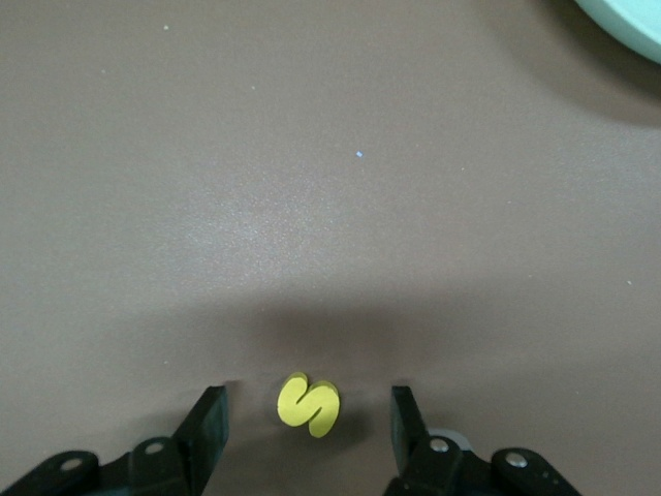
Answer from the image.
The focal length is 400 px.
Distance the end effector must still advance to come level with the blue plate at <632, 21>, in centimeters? Something like 0.6 centimeters.
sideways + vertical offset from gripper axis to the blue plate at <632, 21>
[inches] The gripper should go 5.0 inches to the right and 6.0 inches up.
